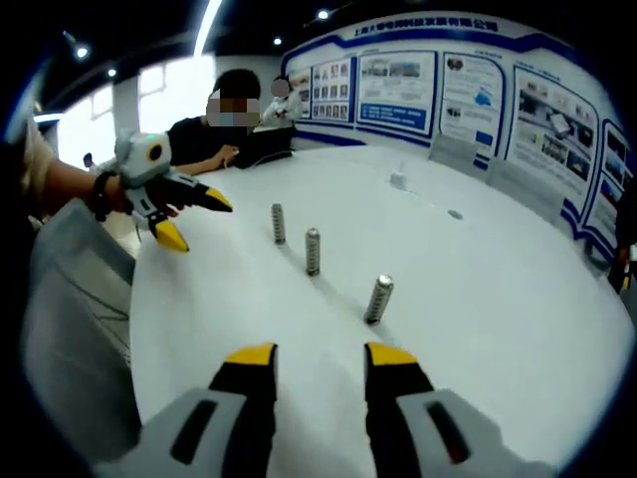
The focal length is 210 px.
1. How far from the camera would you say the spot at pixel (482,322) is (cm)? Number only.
17.9
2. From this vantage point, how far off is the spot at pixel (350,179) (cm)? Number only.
53.2
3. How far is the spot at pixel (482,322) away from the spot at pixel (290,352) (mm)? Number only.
215
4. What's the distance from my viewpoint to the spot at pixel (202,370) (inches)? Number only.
5.4
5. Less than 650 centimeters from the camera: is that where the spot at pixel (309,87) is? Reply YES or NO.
YES
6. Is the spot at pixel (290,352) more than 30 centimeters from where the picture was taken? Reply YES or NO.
NO
